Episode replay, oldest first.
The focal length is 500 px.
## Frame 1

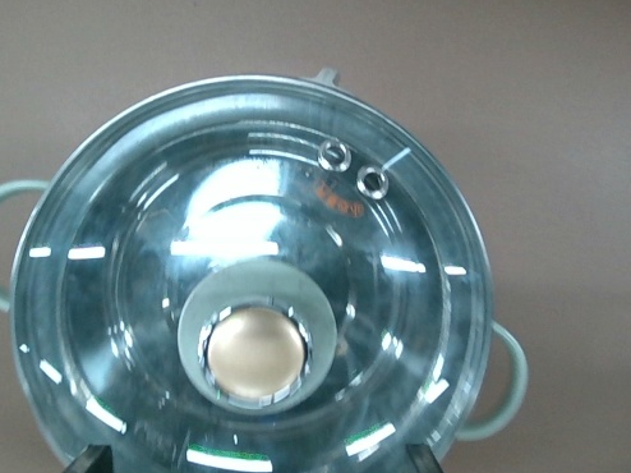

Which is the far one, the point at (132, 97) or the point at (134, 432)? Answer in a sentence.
Of the point at (132, 97) and the point at (134, 432), the one sitting further away is the point at (132, 97).
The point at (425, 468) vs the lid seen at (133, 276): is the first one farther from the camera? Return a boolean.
false
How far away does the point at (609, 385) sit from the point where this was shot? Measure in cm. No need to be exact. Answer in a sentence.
From the lens, the point at (609, 385) is about 42 centimetres away.
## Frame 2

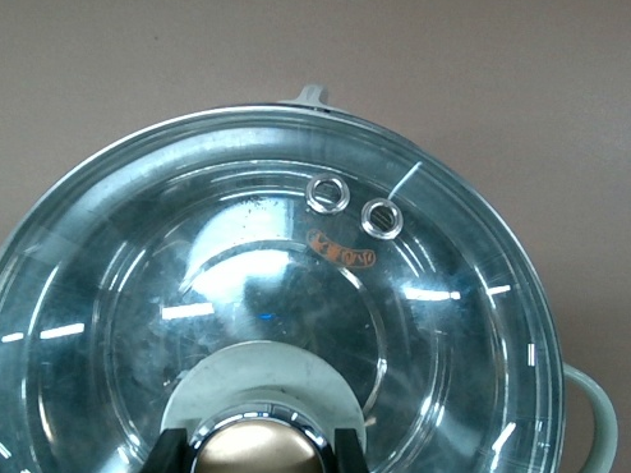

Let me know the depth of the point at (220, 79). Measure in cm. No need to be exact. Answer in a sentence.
The point at (220, 79) appears at a camera distance of 33 centimetres.
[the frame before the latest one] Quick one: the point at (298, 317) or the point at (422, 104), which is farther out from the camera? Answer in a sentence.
Checking the point at (422, 104) against the point at (298, 317), the farther from the camera turns out to be the point at (422, 104).
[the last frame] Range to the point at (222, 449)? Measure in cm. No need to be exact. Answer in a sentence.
The point at (222, 449) has a depth from the camera of 13 centimetres.
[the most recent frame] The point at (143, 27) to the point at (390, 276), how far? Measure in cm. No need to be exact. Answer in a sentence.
distance from the point at (143, 27) to the point at (390, 276) is roughly 23 centimetres
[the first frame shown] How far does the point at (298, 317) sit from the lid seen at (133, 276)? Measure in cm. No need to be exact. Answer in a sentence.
The 3D distance between the lid seen at (133, 276) and the point at (298, 317) comes to 14 centimetres.
